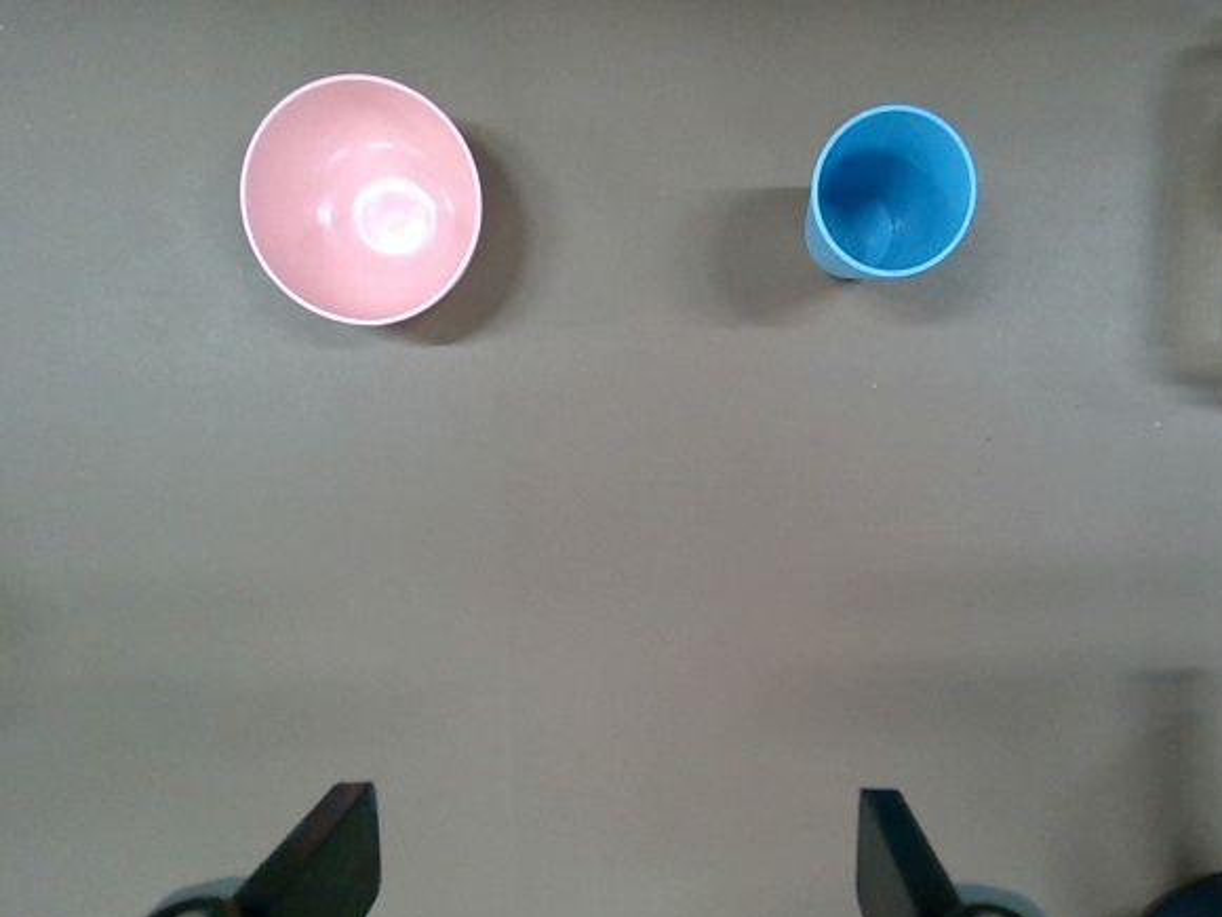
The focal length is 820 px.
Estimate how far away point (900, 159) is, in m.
0.445
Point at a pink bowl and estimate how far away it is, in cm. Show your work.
Location: (359, 188)
Edge pixels: (277, 284), (444, 117)
Apparent size = sqrt((444 - 277)**2 + (284 - 117)**2) = 236 px
Physical size ~ 13.5 cm
Depth = focal length * physical size / apparent size = 820 * 13.5 / 236 = 46.9 cm
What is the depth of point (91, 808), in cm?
55.9
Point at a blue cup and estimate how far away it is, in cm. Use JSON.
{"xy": [896, 184], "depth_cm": 47.1}
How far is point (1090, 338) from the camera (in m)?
0.520
